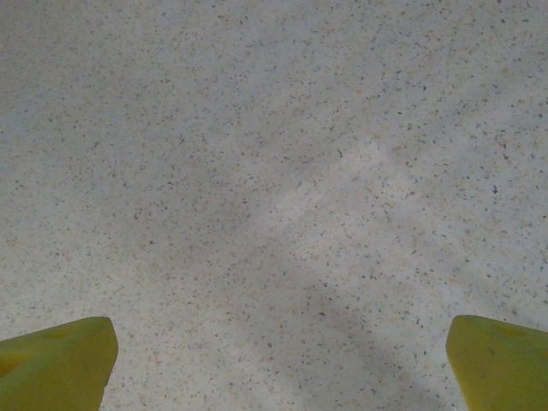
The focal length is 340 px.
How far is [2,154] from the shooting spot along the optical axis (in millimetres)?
385

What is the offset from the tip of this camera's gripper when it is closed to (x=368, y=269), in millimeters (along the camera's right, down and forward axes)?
(72, 13, 170)

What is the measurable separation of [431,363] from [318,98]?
230mm

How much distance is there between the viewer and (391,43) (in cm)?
28.7

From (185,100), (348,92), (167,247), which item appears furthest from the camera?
(185,100)

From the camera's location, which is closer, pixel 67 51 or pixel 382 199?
pixel 382 199

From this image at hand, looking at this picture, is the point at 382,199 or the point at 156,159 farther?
the point at 156,159

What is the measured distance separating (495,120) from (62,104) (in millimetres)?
429

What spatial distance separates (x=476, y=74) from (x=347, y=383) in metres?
0.263

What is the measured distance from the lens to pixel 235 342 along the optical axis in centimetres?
28.1

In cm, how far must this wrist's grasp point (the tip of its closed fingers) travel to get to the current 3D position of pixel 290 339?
19.0

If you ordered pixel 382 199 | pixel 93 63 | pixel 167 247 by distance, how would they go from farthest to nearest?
pixel 93 63 → pixel 167 247 → pixel 382 199

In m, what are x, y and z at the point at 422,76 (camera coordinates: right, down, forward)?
(0.122, -0.110, 0.276)

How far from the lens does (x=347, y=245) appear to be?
0.270m

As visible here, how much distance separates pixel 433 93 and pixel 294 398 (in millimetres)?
268

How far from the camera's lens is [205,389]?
28.1 cm

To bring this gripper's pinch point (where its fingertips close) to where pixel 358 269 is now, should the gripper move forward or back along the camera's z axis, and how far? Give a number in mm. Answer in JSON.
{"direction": "forward", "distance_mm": 172}

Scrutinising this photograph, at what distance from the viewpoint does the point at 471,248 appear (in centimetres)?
24.7

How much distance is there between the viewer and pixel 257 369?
0.272 metres

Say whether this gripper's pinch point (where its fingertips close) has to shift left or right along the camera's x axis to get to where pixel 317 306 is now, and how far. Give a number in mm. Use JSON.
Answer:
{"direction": "right", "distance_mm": 32}

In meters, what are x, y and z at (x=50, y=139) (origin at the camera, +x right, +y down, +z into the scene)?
(-0.251, -0.078, 0.371)

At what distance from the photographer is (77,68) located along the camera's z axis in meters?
0.377

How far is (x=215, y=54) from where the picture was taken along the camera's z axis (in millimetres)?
332

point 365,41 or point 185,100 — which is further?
point 185,100

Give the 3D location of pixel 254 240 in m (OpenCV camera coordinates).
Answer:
(-0.018, 0.027, 0.291)

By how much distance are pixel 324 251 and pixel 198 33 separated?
0.834ft

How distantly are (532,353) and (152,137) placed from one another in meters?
0.335
